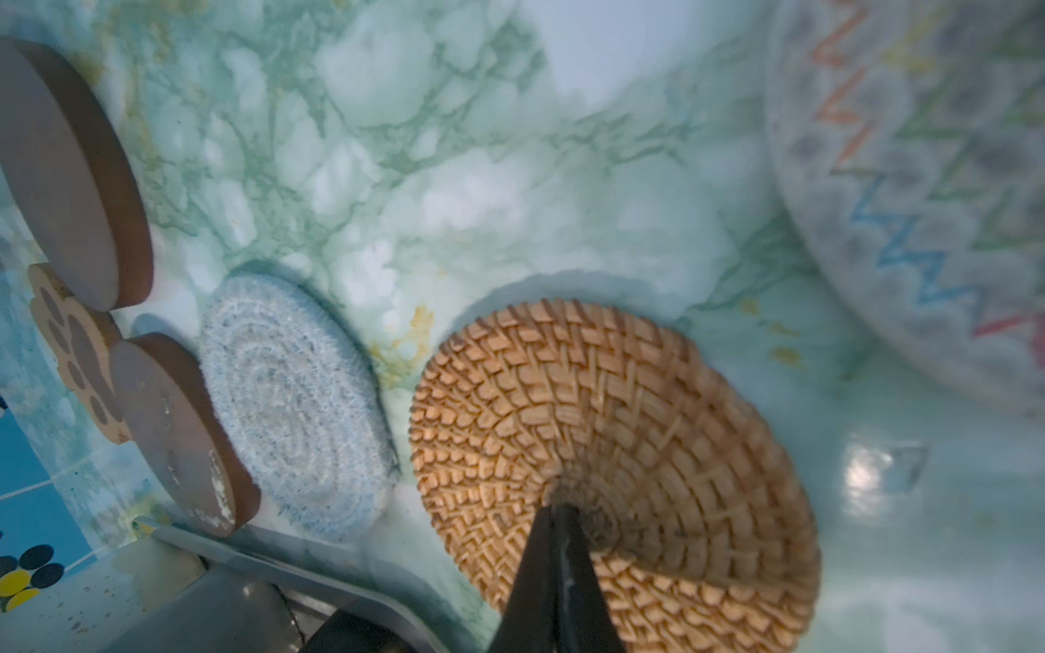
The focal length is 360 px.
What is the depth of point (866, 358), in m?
0.063
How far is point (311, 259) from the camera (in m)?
0.116
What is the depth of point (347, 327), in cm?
11.9
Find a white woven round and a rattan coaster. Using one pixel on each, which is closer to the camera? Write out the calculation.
White woven round: pixel (292, 388), depth ≈ 13.3 cm
Rattan coaster: pixel (571, 404), depth ≈ 8.4 cm
Depths: 8.4 < 13.3
Closer to the camera: rattan coaster
